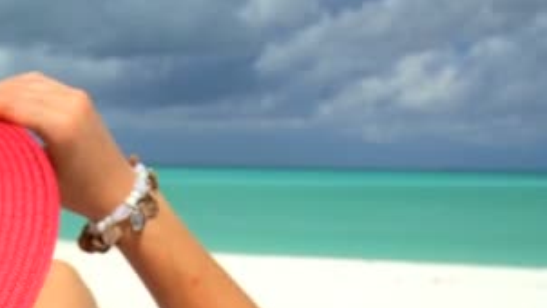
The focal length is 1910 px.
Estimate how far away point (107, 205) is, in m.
1.42
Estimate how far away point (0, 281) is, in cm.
118.1
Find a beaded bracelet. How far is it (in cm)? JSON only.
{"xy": [124, 212], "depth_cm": 141.9}
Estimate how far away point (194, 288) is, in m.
1.40
